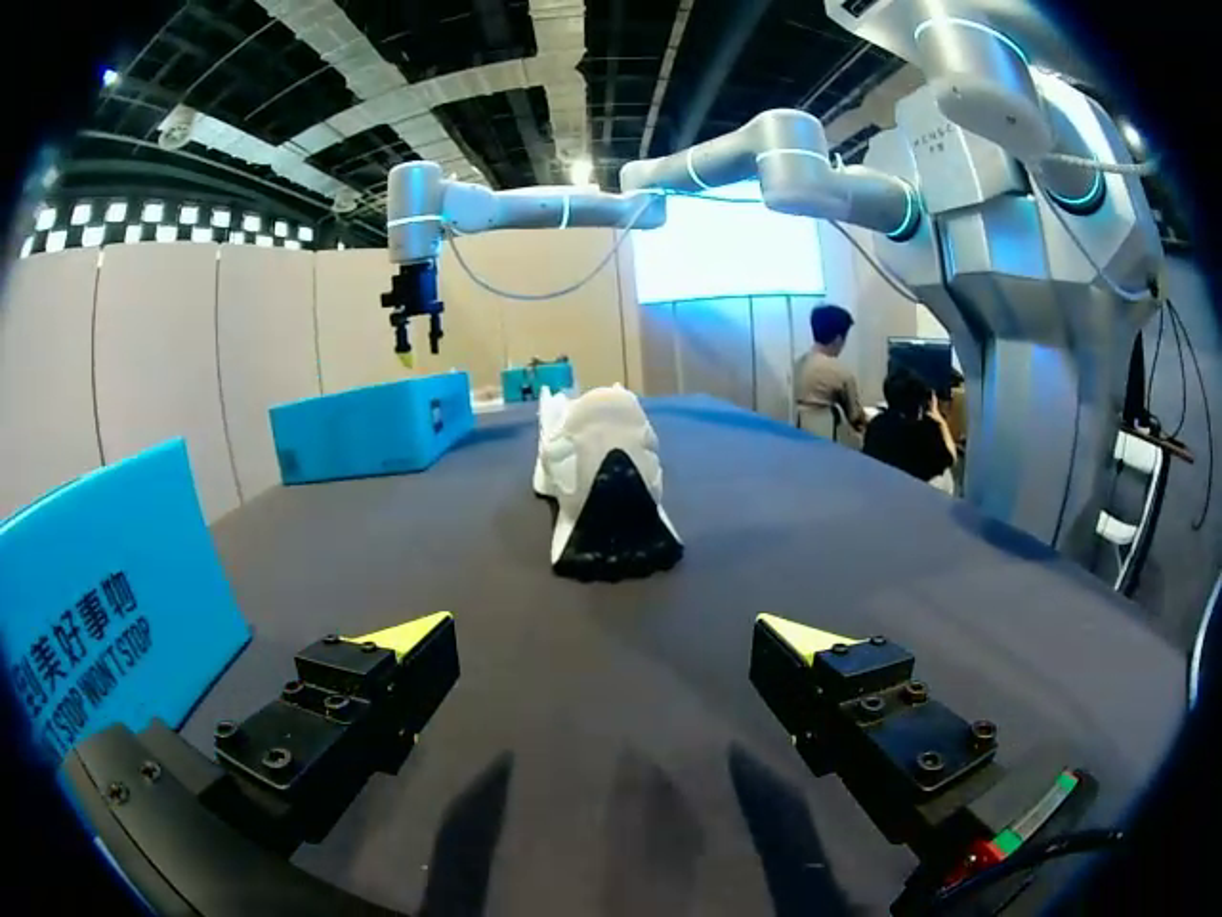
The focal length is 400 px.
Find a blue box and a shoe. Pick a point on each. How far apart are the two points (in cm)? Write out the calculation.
Blue box: pixel (524, 383), depth ≈ 189.6 cm
Shoe: pixel (596, 467), depth ≈ 25.0 cm
Offset in the image plane ≈ 56.9 cm
Depth offset = 189.6 − 25.0 = 164.6 cm
Straight-line distance = √(offset in the image plane² + depth offset²) = √(56.9² + 164.6²) = 174.2 cm
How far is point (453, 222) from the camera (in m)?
0.585
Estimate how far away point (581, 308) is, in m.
2.466
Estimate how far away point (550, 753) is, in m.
0.132
